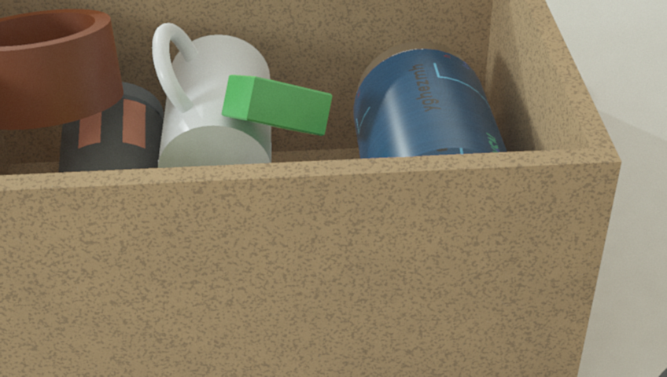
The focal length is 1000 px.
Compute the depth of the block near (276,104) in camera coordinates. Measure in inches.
22.5
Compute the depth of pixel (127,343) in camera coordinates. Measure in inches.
20.9
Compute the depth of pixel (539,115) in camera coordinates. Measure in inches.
22.8
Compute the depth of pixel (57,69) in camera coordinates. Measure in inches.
22.9
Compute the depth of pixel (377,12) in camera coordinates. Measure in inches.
27.4
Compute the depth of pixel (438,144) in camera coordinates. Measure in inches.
21.5
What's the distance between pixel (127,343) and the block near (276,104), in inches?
6.2
